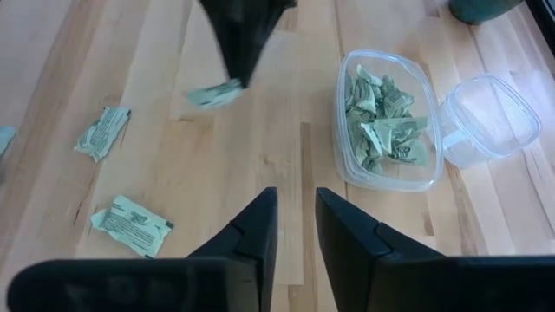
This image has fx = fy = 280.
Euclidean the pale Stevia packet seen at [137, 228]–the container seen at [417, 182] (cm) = 23.2
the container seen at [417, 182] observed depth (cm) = 24.0
